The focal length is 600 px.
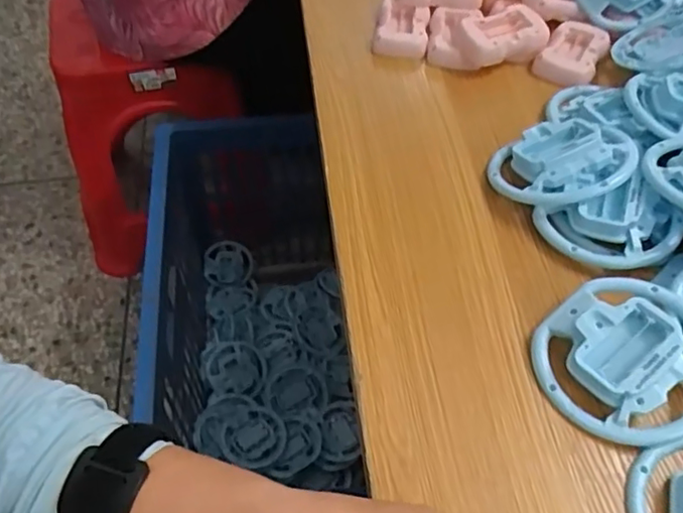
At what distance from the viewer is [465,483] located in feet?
1.152

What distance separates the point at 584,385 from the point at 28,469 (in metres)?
0.313

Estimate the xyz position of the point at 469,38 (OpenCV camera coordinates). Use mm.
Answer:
(121, -206, 580)

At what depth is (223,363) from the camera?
100.8 cm

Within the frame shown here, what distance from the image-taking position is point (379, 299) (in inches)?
16.84

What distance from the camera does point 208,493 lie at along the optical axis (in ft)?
0.909

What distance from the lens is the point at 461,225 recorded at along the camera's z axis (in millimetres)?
473

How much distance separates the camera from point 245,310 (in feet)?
3.724

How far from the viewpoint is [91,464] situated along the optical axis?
278 millimetres

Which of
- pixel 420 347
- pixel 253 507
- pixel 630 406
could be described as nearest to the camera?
pixel 253 507

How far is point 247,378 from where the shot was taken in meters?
1.043

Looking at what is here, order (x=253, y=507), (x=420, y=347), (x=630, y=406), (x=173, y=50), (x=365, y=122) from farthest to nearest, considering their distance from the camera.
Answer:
(x=173, y=50)
(x=365, y=122)
(x=420, y=347)
(x=630, y=406)
(x=253, y=507)

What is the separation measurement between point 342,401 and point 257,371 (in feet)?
0.510

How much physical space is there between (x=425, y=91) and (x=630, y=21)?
21.6cm

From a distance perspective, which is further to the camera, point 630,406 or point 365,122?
point 365,122

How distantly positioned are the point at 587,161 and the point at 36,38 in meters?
1.805

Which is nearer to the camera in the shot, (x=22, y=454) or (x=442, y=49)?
(x=22, y=454)

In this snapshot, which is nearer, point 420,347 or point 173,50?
point 420,347

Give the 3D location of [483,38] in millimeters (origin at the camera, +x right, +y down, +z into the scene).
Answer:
(132, -205, 578)

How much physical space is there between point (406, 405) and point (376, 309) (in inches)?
2.81

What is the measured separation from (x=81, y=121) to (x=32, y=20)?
39.86 inches

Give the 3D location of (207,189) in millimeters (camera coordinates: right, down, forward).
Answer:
(-253, -125, 1118)

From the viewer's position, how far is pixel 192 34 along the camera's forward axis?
2.887 ft
